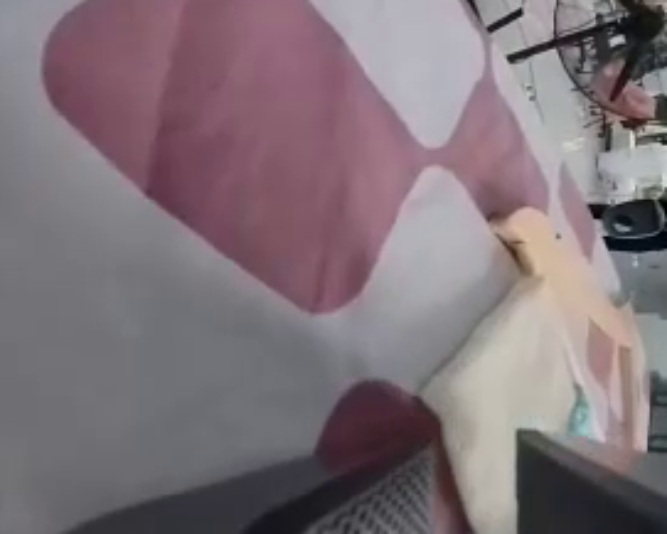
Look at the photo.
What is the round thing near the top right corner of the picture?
It looks like a fan with a round wire cage.
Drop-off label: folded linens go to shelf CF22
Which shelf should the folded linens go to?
Shelf CF22
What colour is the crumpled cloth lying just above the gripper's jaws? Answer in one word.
Cream
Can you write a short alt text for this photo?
A tilted close-up from a gripper over a patterned fabric surface, with a cluttered room in the background.
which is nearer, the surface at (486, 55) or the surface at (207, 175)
the surface at (207, 175)
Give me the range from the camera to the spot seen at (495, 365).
12.7cm
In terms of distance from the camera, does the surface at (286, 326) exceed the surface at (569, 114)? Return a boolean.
false
